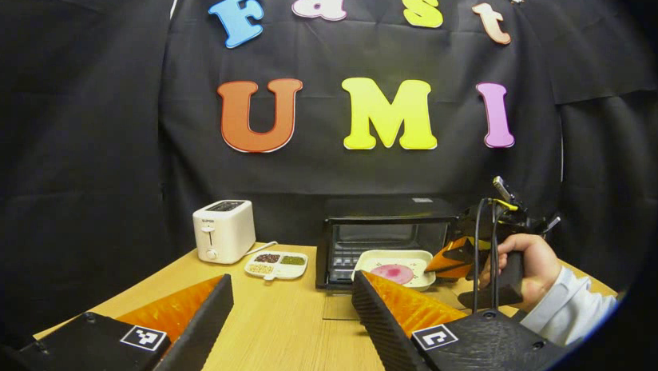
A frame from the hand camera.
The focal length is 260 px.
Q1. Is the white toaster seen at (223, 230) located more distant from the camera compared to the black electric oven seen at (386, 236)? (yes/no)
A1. No

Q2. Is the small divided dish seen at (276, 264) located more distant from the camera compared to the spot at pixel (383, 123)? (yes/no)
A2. No

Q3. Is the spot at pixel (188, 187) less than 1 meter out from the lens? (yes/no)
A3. Yes

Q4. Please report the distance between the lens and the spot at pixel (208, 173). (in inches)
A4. 32.0 inches

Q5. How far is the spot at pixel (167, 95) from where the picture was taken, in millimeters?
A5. 714 millimeters

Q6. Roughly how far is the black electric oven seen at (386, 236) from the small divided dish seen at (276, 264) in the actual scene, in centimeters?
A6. 31.2 centimeters

